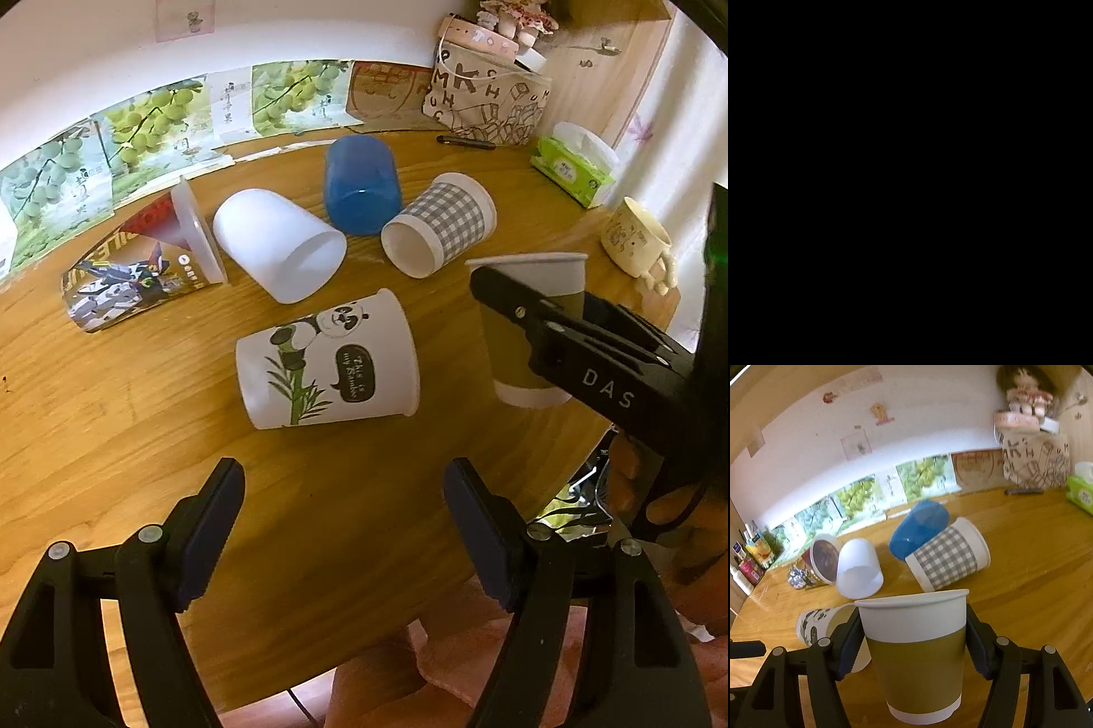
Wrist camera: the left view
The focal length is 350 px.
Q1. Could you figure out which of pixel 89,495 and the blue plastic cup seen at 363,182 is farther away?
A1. It would be the blue plastic cup seen at 363,182.

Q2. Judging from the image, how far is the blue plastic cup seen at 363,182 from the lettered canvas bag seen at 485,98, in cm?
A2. About 35.7 cm apart.

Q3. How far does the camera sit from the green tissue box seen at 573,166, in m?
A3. Its depth is about 0.406 m.

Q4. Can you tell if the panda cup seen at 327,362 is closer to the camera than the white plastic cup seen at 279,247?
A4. yes

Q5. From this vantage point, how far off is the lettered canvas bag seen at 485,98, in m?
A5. I'd estimate 0.392 m.

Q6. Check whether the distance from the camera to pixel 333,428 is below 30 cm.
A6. yes

